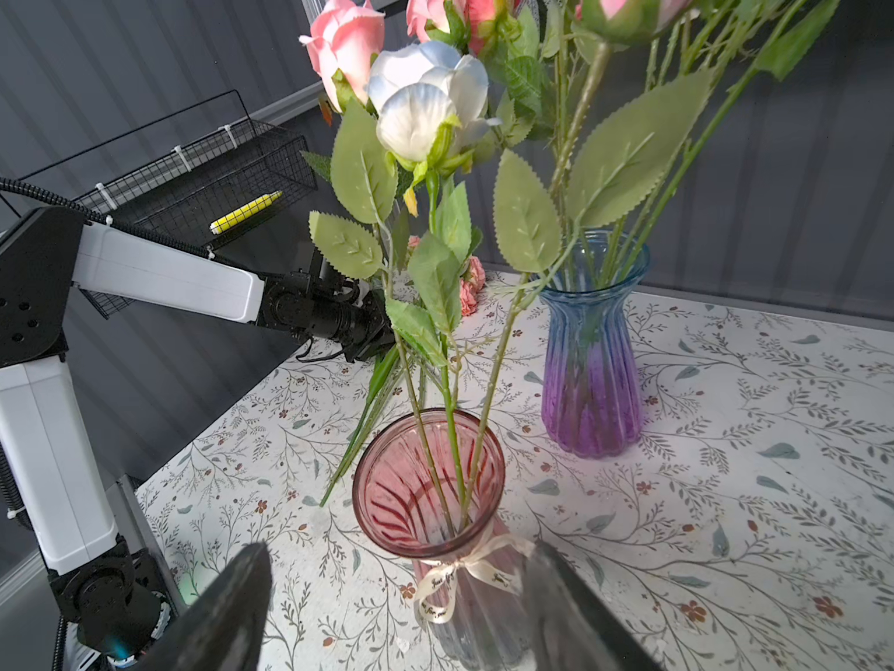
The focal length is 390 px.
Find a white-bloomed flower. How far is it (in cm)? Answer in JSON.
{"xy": [428, 86], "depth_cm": 20.8}
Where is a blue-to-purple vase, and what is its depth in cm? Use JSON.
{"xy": [591, 387], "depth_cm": 38.6}
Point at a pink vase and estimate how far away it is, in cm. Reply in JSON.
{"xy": [397, 504], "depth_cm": 27.7}
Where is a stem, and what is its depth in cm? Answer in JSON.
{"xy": [603, 49], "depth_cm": 16.2}
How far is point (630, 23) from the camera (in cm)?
14.8
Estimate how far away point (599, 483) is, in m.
0.423
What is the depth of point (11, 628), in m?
0.535
